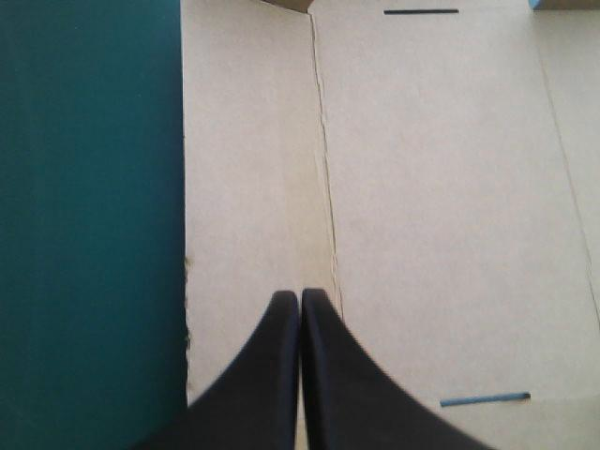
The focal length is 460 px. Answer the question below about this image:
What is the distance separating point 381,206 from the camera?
0.298 metres

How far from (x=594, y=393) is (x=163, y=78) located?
0.330 meters

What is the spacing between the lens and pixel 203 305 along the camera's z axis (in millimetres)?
262

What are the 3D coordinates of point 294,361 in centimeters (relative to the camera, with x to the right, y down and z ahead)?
(0.0, 3.0, 8.9)

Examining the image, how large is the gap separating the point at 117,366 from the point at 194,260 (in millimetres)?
70

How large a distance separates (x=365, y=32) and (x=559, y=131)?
152 millimetres

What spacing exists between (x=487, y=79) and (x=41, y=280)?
1.036 ft

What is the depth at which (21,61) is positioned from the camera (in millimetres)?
296

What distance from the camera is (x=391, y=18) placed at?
1.100 ft

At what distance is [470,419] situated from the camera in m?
0.266

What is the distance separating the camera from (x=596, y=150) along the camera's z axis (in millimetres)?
324

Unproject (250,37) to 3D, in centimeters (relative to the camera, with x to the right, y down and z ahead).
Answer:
(-3.1, -11.2, 31.7)

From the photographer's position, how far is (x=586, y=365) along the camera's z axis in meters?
0.283

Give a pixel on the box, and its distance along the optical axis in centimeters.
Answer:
[451, 187], 30.6 centimeters

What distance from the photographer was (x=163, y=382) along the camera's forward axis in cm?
25.7
